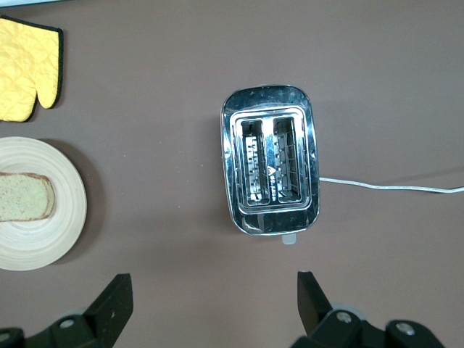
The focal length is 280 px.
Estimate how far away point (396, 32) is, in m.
0.616
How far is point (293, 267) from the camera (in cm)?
65.0
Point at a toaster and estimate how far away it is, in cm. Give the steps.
Pixel: (272, 161)
Endpoints: (224, 169), (317, 155)
Apparent size = sqrt((317 - 224)**2 + (169 - 155)**2) = 94 px
Actual size ~ 15.5 cm
Depth = focal length * actual size / apparent size = 280 * 15.5 / 94 = 46.2 cm
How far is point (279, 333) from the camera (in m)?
0.659
